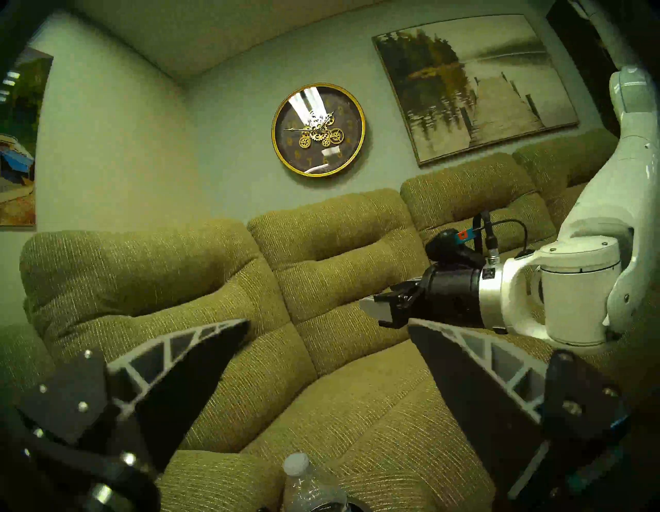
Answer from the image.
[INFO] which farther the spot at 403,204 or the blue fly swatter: blue fly swatter not found
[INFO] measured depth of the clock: 1.5m
